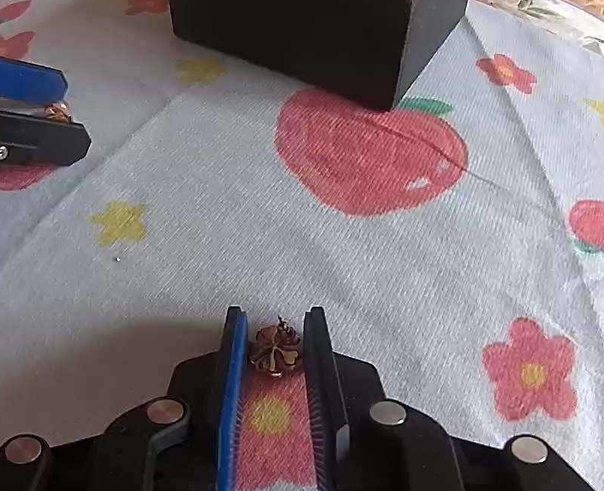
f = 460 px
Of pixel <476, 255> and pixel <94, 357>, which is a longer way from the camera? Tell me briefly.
Pixel <476, 255>, it's more distant.

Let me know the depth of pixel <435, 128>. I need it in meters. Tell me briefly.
It's roughly 0.189 m from the lens.

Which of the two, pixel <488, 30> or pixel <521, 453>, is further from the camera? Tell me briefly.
Pixel <488, 30> is further away.

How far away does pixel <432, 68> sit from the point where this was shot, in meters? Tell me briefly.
0.217 m or so.

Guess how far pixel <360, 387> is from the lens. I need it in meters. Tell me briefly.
It's 0.088 m away.

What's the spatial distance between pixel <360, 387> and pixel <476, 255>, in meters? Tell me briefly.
~0.084 m

